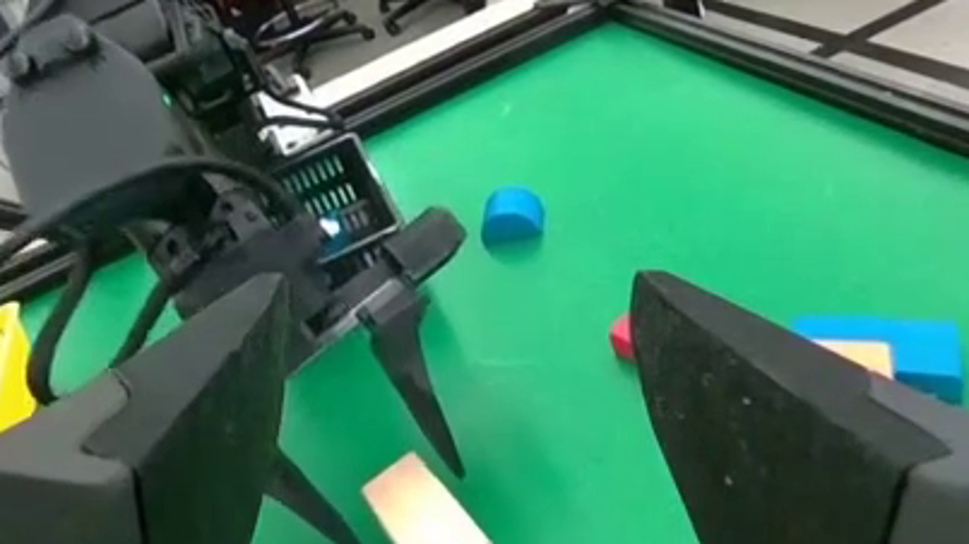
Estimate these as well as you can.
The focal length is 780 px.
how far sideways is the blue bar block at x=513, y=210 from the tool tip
0.068 m right to line up with the blue bar block at x=513, y=210.
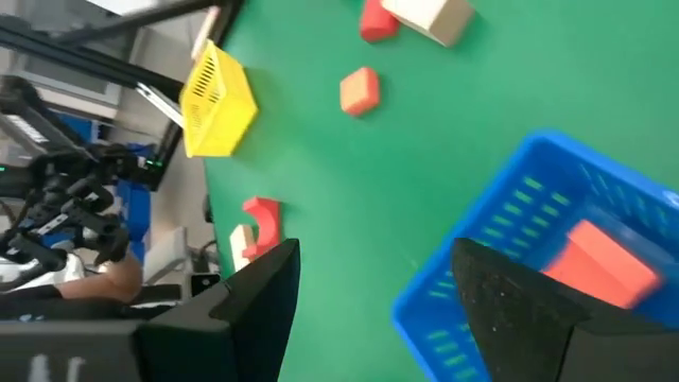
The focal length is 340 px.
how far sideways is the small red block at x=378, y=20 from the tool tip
0.019 m right to line up with the small red block at x=378, y=20.
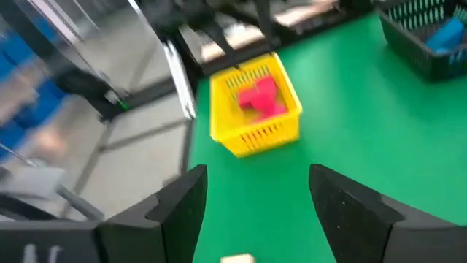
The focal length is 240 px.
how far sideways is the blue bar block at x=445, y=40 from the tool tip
0.258 m right to line up with the blue bar block at x=445, y=40.
